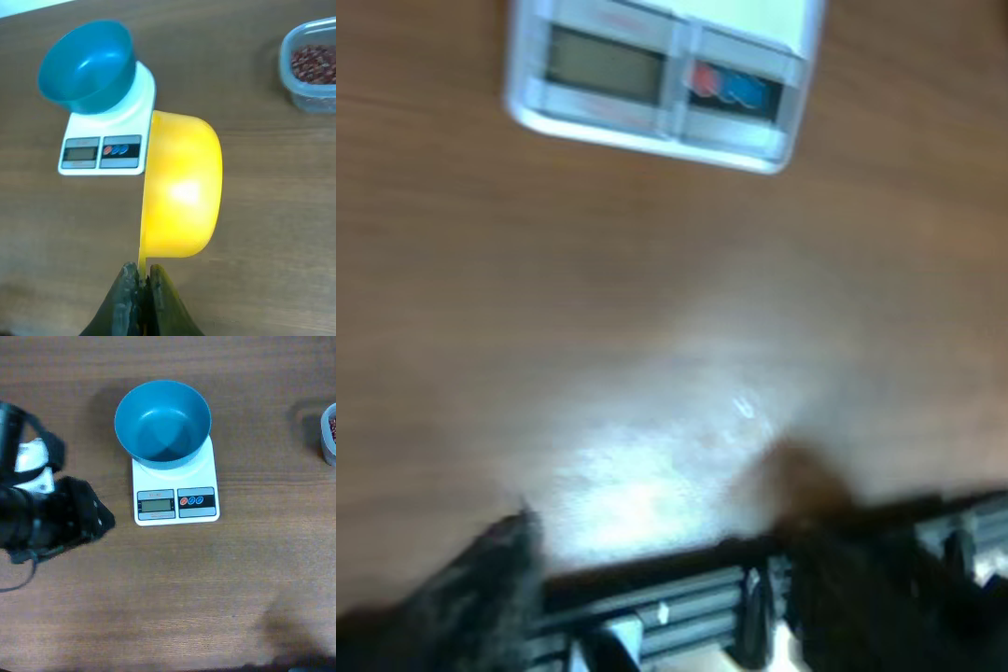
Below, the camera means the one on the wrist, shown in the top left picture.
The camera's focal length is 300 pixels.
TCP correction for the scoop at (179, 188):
Right by 11 mm / up by 23 mm
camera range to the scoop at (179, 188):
101 mm
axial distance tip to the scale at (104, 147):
391 mm
